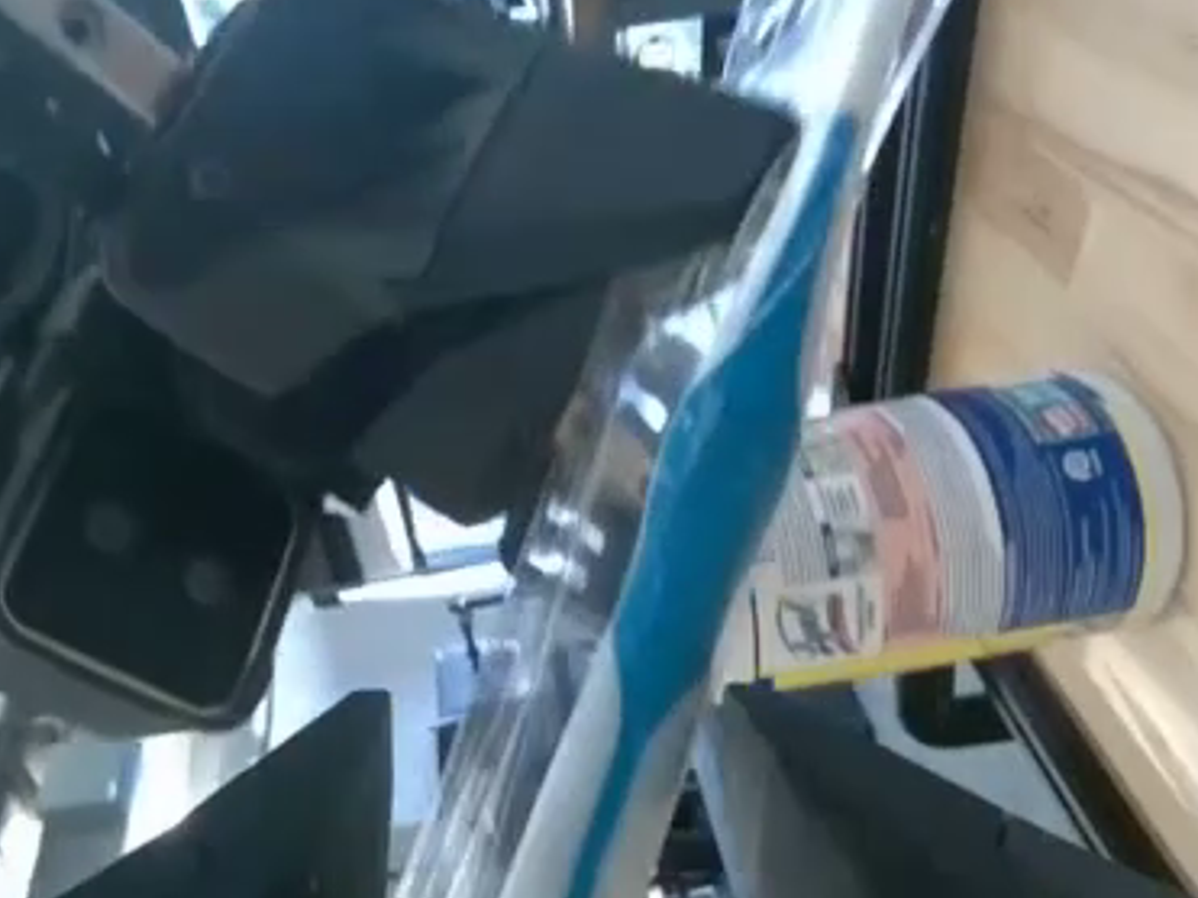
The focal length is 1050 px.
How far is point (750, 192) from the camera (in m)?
0.095
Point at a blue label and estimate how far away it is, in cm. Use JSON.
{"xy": [1041, 428], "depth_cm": 38.2}
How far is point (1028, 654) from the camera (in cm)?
51.1
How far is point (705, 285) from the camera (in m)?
0.099
